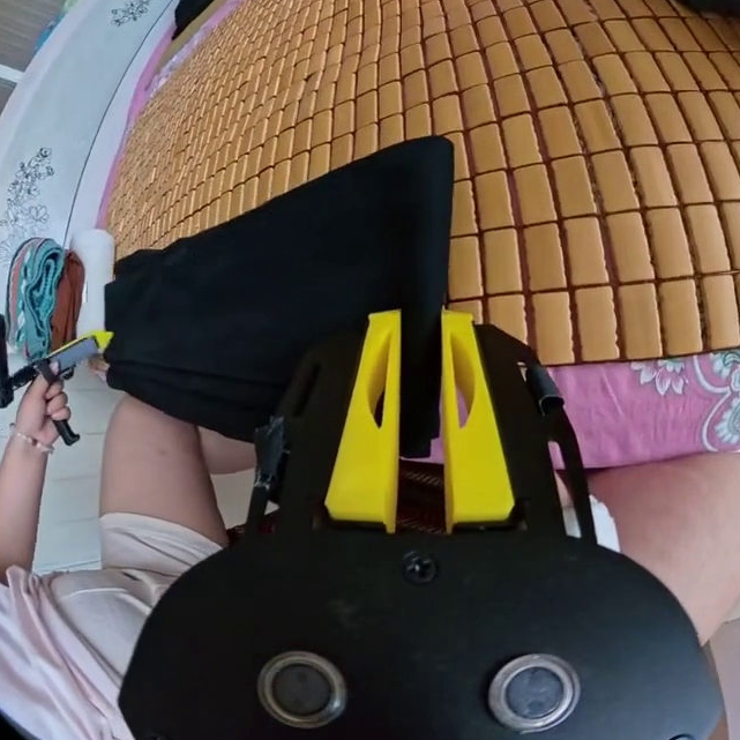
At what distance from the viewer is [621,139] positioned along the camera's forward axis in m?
0.12

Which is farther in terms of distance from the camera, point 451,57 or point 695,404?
point 451,57

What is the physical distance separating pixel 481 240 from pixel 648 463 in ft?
0.63

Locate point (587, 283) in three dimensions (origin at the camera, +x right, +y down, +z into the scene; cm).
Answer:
(12.3, -4.6, 15.1)

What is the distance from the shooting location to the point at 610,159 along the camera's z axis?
0.433ft

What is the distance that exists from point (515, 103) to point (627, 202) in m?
0.11

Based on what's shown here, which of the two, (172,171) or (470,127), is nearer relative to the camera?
(470,127)

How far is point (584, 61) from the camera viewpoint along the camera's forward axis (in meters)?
0.13

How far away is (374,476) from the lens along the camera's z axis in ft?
0.23

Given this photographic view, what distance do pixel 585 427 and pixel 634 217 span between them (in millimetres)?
131

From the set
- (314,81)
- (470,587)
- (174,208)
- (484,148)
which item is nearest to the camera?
(470,587)

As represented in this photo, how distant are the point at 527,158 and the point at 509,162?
0.040 feet

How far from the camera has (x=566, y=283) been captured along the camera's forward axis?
15.8cm

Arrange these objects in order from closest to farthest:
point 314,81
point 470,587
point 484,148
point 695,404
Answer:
point 470,587 → point 695,404 → point 484,148 → point 314,81

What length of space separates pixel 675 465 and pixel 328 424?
222mm

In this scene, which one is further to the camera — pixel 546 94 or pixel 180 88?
pixel 180 88

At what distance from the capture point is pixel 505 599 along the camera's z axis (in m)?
0.04

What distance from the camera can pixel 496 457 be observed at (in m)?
0.07

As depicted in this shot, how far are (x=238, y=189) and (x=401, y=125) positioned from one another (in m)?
0.22

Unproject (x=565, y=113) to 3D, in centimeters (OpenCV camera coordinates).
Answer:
(12.7, -16.9, 14.3)

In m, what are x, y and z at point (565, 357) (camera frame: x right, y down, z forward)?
(0.111, -0.004, 0.162)

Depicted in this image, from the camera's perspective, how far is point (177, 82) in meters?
0.57

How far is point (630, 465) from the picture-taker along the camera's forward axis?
0.17 meters
